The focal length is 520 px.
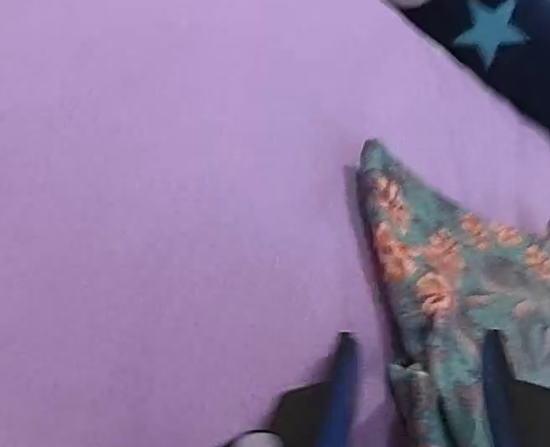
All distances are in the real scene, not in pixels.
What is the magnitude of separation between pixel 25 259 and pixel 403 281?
10.6 centimetres

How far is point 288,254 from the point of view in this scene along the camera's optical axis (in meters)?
0.141

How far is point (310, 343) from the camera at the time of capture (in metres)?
0.129

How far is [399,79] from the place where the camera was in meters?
0.252

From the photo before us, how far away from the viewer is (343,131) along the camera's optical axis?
0.631ft

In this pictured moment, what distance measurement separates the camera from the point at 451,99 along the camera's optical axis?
0.932ft

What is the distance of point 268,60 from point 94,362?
13.0 cm

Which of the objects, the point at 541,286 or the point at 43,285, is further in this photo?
the point at 541,286

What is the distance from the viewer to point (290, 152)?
16.5 centimetres

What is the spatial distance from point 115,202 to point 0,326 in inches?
1.64

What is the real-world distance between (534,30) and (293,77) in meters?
0.249

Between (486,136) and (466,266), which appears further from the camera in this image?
(486,136)

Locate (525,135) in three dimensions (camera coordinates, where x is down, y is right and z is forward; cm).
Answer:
(-6.5, 17.7, 33.4)

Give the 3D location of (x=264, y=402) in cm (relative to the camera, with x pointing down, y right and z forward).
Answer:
(4.0, -0.4, 11.2)

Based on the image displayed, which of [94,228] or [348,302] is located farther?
[348,302]

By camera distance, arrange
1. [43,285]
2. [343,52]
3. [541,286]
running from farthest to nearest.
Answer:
1. [343,52]
2. [541,286]
3. [43,285]

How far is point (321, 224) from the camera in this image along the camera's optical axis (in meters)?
0.156

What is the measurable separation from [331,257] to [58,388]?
0.291ft

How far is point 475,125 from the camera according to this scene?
0.282 m

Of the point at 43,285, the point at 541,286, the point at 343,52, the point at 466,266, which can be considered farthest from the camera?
the point at 343,52

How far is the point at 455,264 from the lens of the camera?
17.5 centimetres

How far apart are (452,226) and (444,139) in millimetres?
70

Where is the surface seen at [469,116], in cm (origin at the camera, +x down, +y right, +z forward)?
(-6.4, 11.4, 28.6)
